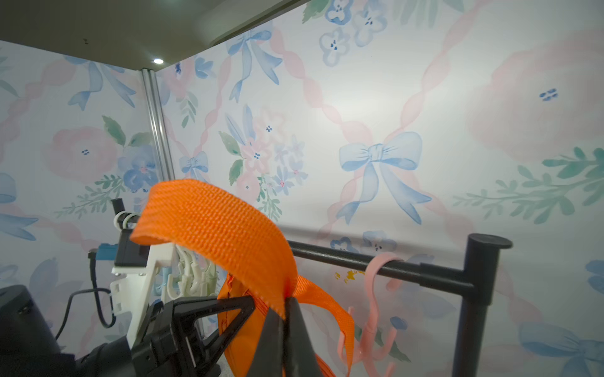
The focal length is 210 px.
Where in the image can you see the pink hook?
(371,314)

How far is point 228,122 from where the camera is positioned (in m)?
0.575

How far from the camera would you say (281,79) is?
1.550 feet

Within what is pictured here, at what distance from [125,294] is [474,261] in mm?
297

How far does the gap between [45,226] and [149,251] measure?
556 millimetres

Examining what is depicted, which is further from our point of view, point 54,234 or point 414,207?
point 54,234

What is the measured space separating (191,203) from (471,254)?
0.200 m

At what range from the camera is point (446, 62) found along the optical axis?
32.1 cm

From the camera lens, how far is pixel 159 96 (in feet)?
2.297

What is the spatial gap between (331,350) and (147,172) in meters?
0.745

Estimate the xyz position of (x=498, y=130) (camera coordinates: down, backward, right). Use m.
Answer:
(-0.079, -0.303, 0.302)

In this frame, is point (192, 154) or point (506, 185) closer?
point (506, 185)

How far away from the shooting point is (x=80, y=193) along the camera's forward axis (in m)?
0.562

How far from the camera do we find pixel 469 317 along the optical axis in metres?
0.172

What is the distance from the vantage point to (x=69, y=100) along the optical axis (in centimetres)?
53.5

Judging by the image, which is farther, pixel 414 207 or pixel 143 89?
pixel 143 89

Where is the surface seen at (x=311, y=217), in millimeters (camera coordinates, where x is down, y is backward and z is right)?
(63, -501, 53)

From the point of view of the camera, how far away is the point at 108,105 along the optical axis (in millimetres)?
606
